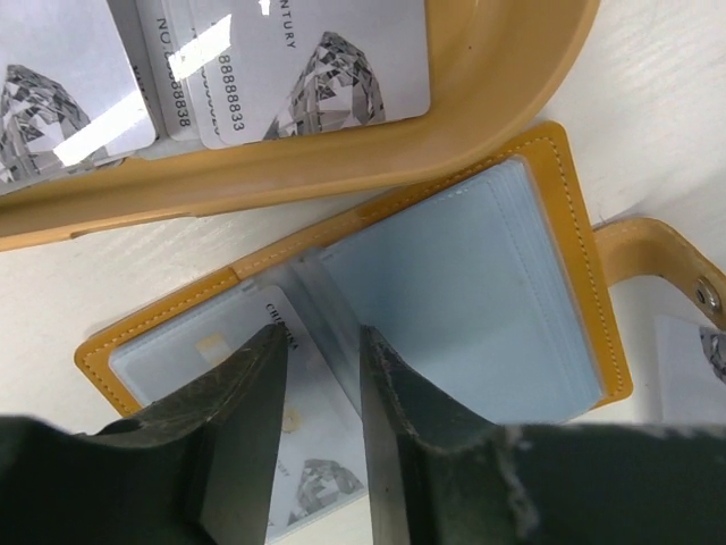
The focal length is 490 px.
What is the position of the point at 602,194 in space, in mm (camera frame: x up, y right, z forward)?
(24, 73, 153)

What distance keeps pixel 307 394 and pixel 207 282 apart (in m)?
0.048

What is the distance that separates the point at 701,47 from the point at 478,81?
68 millimetres

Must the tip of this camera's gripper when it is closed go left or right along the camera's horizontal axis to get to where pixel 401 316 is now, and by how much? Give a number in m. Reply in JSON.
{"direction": "right", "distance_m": 0.023}

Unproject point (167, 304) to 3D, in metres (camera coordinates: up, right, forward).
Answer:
(-0.010, -0.061, 0.150)

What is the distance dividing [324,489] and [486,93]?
0.142m

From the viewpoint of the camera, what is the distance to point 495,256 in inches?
5.66

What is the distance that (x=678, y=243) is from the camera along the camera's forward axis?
0.486 ft

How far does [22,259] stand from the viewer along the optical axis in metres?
0.140

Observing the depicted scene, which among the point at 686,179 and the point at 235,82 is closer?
the point at 235,82

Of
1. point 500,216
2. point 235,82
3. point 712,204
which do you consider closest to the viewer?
point 235,82

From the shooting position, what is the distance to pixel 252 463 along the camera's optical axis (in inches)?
3.59

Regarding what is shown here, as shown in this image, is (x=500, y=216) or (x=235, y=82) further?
(x=500, y=216)

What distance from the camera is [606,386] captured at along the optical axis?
0.174 metres

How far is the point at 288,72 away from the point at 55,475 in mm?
106

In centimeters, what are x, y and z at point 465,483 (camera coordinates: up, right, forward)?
(-1.6, 0.8, 3.7)

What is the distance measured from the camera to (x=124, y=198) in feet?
0.356

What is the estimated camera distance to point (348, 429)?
0.167m

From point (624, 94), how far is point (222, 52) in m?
0.110

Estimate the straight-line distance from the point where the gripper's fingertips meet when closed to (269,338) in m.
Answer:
0.028

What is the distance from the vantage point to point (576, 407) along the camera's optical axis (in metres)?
0.171

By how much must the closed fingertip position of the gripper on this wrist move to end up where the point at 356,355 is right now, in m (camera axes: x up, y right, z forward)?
(-0.008, 0.010, 0.006)

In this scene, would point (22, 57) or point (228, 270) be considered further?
point (228, 270)

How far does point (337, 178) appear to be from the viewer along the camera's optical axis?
100mm

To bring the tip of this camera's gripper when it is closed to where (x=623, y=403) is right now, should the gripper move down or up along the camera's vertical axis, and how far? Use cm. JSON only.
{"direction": "down", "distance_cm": 3.1}

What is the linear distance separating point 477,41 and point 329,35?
0.120 feet

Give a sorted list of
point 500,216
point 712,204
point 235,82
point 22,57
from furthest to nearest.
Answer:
point 712,204
point 500,216
point 235,82
point 22,57
